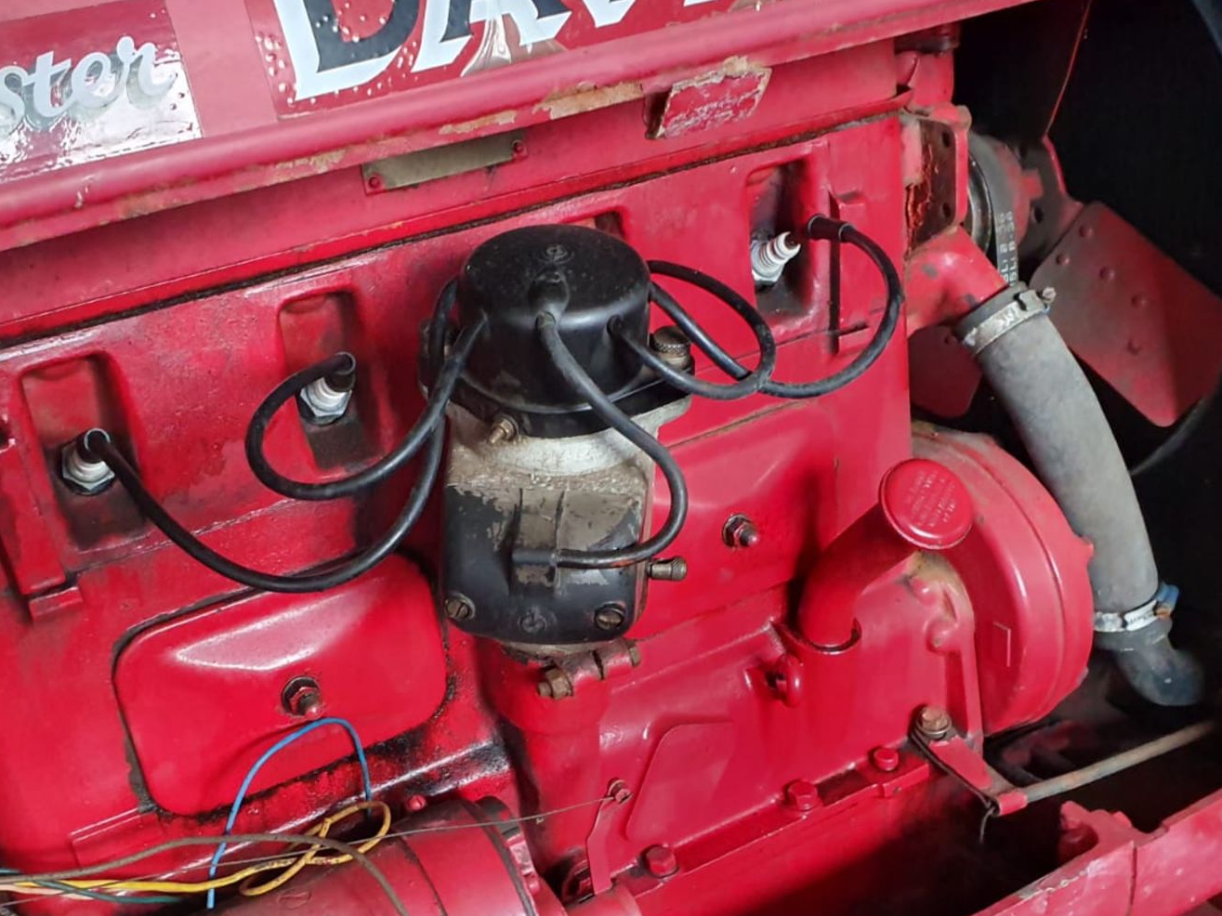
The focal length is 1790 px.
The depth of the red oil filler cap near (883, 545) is 78.2 centimeters.
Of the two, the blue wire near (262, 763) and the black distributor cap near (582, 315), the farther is the blue wire.
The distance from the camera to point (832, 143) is 78.7 centimeters.
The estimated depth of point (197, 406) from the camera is 69.3 centimeters.
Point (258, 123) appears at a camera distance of 57.8 centimeters.
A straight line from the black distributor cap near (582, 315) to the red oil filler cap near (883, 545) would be 22.0 centimeters long.
